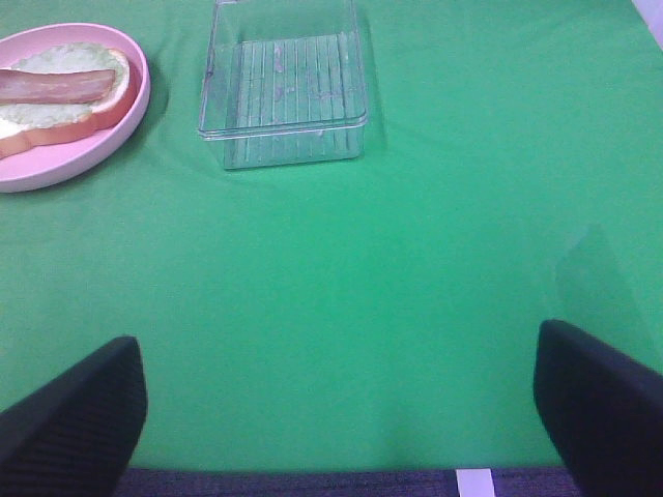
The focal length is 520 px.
Point (575, 175) is it farther from camera than point (126, 381)? True or false? true
Point (140, 295) is it farther from camera than point (525, 468)? True or false? true
What distance separates point (444, 214) from point (126, 381)? In mm, please. Tell me briefly. distance from point (444, 214) to point (126, 381) is roughly 311 mm
Estimate the camera's range to point (444, 214). In mm, please. Tell me briefly. The photo places point (444, 214) at a depth of 390 mm.
Along the viewing direction, how far away is point (79, 293)? In mm, please. Use a full sentence. From the viewpoint of this photo, point (79, 293) is 377 mm away.
